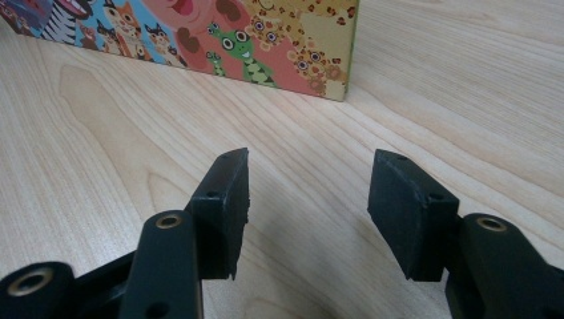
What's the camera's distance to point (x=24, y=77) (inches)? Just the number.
7.7
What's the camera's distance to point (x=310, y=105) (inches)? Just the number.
6.2
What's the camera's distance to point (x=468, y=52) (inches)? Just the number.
6.8
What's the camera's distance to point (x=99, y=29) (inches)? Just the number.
7.5
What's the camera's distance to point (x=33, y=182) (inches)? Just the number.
5.6
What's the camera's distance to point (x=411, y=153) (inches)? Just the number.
5.3
